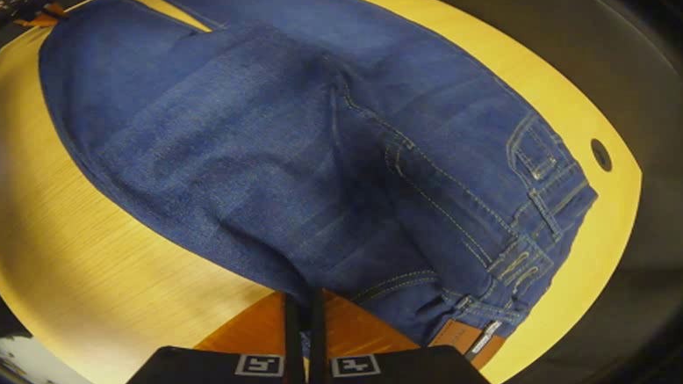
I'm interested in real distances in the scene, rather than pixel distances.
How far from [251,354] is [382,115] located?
0.185 m

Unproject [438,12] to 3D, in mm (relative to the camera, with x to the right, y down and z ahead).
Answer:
(139, -263, 283)

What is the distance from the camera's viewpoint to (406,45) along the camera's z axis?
23.3 cm

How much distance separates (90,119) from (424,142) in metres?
0.266

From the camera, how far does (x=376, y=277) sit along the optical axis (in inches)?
6.37

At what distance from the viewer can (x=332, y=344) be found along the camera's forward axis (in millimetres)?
90

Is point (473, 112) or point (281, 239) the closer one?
point (281, 239)

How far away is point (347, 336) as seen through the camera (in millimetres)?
97

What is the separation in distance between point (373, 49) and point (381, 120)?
0.303ft

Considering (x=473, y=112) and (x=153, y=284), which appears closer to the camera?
(x=153, y=284)

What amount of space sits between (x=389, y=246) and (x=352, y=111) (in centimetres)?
10.9

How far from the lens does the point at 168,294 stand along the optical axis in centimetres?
13.4

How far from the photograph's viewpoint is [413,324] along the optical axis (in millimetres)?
159

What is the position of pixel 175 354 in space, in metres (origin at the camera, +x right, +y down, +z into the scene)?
(-0.052, 0.062, 0.065)

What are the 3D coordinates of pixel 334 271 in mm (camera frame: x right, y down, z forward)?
(-3, 52, 158)

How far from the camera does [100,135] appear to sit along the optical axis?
0.149m

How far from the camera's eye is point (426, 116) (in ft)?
0.670

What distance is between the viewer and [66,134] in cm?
13.9

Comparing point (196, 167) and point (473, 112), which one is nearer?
point (196, 167)

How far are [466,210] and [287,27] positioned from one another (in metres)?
0.232

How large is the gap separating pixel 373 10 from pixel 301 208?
250 mm
